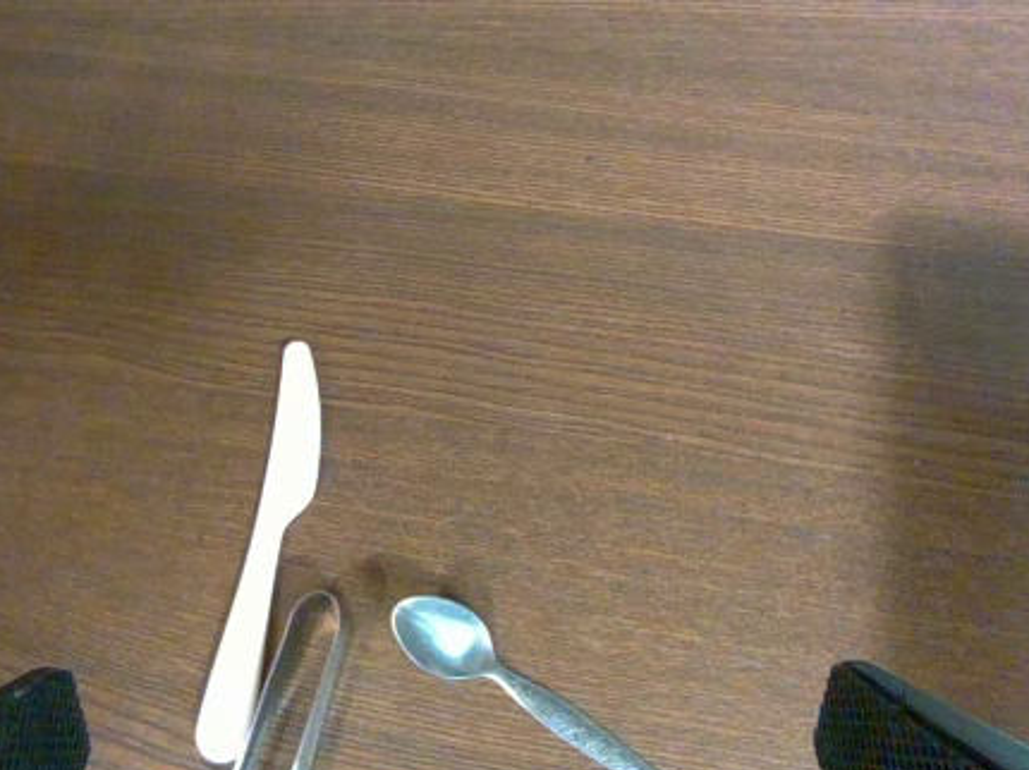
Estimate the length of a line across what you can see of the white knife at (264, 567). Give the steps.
Physical span ≈ 17.0 cm
Opposite edges: (219, 761), (313, 363)
Span in pixels = √((313 - 219)² + (761 - 363)²) = 409 px
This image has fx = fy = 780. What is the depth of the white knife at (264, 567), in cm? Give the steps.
Depth = focal length · physical span / span in pixels = 780 · 17.0 / 409 = 32.4 cm
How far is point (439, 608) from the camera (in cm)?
30.8
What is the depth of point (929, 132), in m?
0.349
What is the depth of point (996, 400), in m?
0.312
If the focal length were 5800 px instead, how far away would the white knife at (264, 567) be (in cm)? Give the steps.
Depth = focal length · physical span / span in pixels = 5800 · 17.0 / 409 = 241.1 cm
